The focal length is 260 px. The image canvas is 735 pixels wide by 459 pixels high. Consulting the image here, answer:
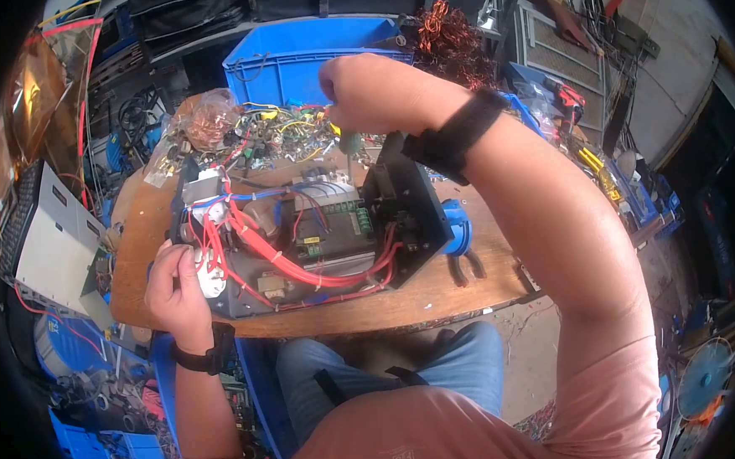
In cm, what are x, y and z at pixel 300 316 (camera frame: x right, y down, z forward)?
(-11.3, 14.7, 41.1)

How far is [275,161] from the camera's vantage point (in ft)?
1.828

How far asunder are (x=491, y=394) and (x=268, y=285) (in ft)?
1.741

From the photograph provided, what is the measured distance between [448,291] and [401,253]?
0.137m

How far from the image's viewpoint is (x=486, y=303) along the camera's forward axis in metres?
0.438

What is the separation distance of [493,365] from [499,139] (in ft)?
1.918

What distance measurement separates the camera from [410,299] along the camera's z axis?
1.415ft

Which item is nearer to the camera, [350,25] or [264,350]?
[350,25]

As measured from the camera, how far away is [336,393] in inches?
18.15

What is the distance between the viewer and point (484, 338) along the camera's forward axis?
1.894ft

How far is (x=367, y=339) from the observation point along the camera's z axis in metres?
1.077

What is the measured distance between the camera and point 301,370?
1.670 feet

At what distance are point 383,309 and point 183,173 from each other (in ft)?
1.236

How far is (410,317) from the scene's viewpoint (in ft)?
1.365

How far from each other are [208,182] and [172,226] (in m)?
0.085

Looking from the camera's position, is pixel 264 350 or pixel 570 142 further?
pixel 264 350

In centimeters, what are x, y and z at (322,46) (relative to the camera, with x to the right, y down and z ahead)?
(-15.4, -59.1, 67.6)

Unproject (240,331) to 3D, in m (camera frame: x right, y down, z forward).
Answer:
(-0.215, 0.174, 0.374)

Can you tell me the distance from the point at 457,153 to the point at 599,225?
0.351 ft

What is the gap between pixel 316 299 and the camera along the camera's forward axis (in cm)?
38.9
